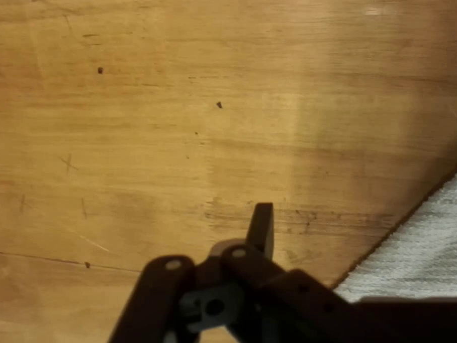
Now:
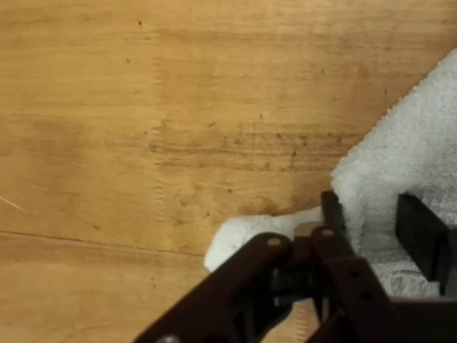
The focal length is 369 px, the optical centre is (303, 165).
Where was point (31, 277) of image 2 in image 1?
[118, 297]
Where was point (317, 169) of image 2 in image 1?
[324, 234]
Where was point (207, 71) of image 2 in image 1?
[246, 167]
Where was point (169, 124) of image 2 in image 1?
[219, 200]
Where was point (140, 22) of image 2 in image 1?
[196, 133]
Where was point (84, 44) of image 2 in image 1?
[154, 143]
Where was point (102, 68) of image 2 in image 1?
[169, 160]
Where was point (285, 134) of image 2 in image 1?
[302, 210]
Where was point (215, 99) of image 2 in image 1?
[252, 186]
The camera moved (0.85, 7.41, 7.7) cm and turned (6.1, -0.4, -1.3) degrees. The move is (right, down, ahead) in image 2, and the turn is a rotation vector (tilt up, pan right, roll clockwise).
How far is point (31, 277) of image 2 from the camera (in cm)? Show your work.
Match in image 1: (118, 297)
Lens distortion: small
Corrected for the turn = (118, 297) rotated by (-6.1, 0.4, 1.3) degrees = (109, 338)
Shift in x = 109 - 31 = 78 px
Pixels from centre = 109 - 303 = -194 px
Depth = (focal length · move right - pixels from centre · move ahead) / shift = (369 · 0.85 - (-194) · 7.7) / 78 = (313.65 - (-1493.8)) / 78 = 1807.45 / 78 = 23.2 cm
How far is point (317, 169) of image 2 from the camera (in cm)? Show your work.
Match in image 1: (324, 234)
Lens distortion: small
Corrected for the turn = (324, 234) rotated by (-6.1, 0.4, 1.3) degrees = (325, 276)
Shift in y = 276 - 169 = 107 px
Pixels from centre = 276 - 165 = 111 px
Depth = (focal length · move down - pixels from centre · move ahead) / shift = (369 · 7.41 - 111 · 7.7) / 107 = (2734.29 - 854.7) / 107 = 1879.59 / 107 = 17.6 cm
